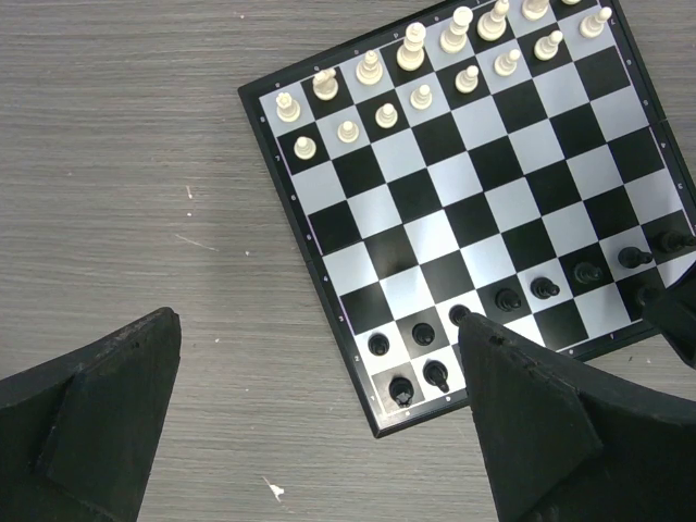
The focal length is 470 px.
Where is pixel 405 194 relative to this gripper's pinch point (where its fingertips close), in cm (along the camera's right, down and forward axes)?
(5.1, -6.8, 19.9)

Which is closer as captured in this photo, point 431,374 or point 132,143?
point 431,374

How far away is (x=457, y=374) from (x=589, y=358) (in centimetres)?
9.6

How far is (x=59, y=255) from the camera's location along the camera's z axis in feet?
1.209

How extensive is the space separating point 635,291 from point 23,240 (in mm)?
473

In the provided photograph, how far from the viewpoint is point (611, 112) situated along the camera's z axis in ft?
1.135

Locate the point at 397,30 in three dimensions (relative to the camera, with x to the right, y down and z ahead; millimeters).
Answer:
(36, -170, 349)

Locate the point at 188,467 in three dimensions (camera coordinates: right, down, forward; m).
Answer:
(-0.127, 0.165, 0.367)

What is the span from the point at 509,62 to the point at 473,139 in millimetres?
56

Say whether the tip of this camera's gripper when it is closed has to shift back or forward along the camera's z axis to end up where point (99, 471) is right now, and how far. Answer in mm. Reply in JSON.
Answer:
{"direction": "back", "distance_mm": 56}

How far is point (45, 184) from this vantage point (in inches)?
14.52

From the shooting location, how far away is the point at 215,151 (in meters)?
0.367

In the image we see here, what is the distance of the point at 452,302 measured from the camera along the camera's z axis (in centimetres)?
34.7

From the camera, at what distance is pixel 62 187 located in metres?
0.369

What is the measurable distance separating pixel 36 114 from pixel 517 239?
0.391m

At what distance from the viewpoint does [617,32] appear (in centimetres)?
34.6

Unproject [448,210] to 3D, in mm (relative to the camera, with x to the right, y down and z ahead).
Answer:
(73, -37, 347)

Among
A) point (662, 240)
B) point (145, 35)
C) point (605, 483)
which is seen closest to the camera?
point (605, 483)

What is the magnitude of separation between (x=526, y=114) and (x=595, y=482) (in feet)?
1.043

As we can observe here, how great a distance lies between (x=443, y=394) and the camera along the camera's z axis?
347 millimetres

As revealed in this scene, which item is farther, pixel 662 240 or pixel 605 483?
pixel 662 240

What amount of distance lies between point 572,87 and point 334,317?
0.240 metres

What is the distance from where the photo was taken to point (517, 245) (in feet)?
1.136

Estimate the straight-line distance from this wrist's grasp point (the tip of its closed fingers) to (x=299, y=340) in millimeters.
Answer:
223

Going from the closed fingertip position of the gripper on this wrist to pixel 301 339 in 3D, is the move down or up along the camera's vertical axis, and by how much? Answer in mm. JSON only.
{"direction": "down", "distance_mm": 43}

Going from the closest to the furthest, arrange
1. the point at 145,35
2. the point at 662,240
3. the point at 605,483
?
1. the point at 605,483
2. the point at 662,240
3. the point at 145,35
